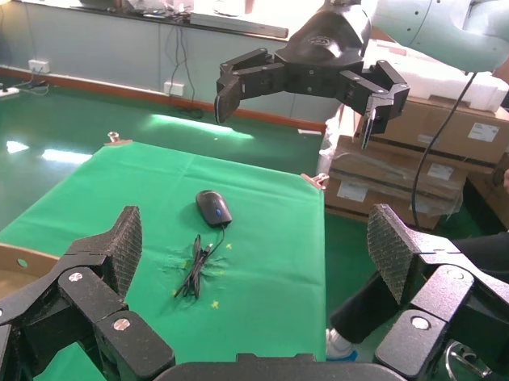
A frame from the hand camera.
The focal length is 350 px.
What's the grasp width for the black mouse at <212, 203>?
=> Around 0.056 metres.
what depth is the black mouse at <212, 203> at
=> Around 0.739 metres.
